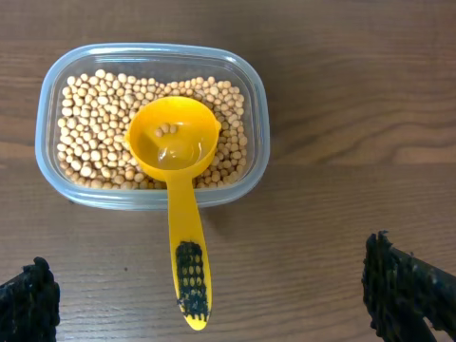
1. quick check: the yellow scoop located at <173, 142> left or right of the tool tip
left
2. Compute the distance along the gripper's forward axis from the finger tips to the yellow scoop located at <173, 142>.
15.9cm
